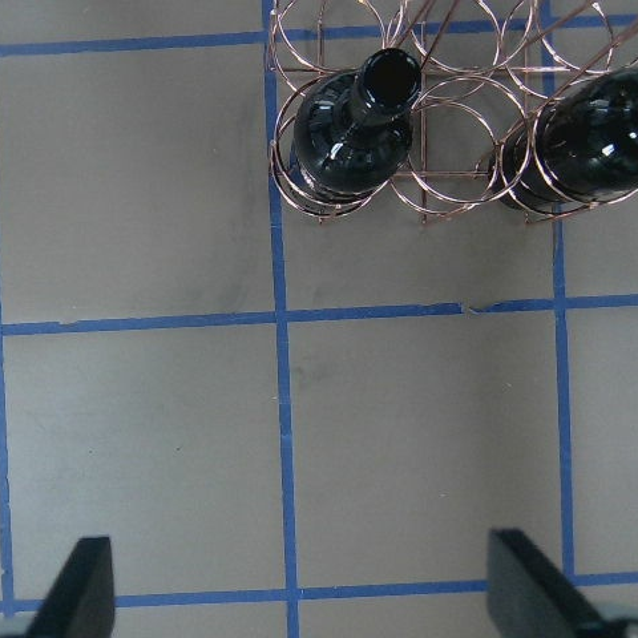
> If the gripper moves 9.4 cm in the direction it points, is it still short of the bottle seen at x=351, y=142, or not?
yes
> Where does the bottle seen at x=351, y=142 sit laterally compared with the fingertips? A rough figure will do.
4 cm right
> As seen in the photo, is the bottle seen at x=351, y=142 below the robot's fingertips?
no
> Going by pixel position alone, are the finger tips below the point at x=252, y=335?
yes
